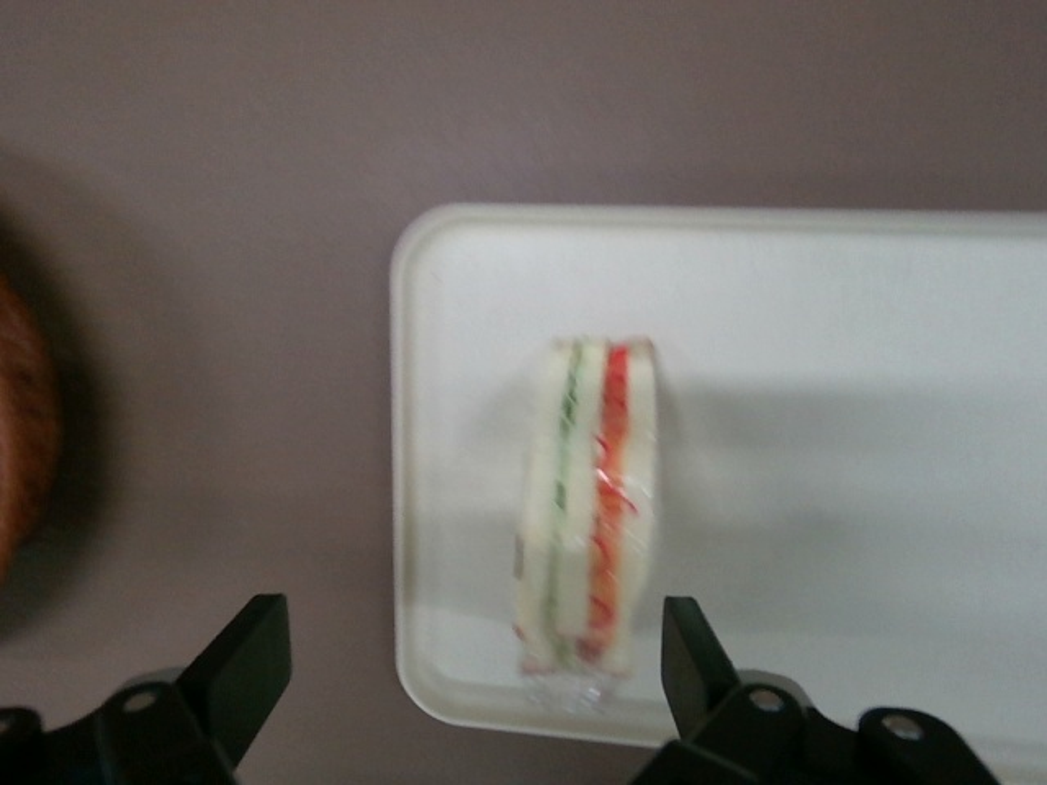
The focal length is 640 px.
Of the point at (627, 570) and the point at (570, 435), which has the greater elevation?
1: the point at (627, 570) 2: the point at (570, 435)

1: the point at (627, 570)

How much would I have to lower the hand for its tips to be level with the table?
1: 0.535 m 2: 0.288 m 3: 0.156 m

3: 0.156 m

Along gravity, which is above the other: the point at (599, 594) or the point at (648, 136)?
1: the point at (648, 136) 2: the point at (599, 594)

2: the point at (599, 594)

